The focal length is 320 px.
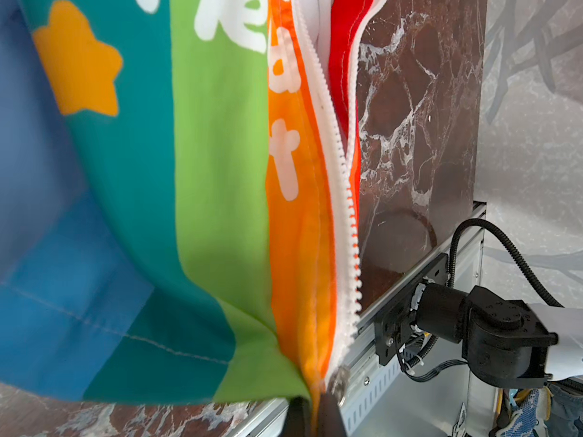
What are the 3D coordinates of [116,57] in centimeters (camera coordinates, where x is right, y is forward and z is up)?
(-5.6, 11.0, 4.9)

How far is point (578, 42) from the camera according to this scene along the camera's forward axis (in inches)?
18.42

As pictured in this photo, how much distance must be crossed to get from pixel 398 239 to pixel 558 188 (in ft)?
1.241

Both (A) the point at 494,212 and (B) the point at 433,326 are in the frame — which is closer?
(B) the point at 433,326

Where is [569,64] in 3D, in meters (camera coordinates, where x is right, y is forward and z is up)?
(0.442, 0.481, 0.228)

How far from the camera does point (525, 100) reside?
534mm

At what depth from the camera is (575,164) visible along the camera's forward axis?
50.6 cm

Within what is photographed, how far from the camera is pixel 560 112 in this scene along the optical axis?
50.3 centimetres

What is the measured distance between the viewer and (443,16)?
1.264 feet

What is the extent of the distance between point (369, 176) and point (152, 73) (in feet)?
0.797

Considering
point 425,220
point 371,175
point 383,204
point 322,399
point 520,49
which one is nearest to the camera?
point 322,399

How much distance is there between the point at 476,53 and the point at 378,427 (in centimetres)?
52.8

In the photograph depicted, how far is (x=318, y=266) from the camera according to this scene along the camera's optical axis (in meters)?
0.103

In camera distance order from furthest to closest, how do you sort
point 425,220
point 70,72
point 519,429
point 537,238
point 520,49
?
point 519,429
point 537,238
point 520,49
point 425,220
point 70,72

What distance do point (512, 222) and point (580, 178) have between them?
0.128m

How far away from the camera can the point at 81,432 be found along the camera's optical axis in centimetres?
17.0

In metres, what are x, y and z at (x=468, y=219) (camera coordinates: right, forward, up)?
(0.308, 0.530, -0.003)

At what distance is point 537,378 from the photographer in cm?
31.0

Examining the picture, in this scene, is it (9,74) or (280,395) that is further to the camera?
(9,74)

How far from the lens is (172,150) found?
11.9 cm

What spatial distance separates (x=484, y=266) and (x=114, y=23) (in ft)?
2.430

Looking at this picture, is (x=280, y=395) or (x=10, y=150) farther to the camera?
(x=10, y=150)

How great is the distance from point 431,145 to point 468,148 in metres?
0.147
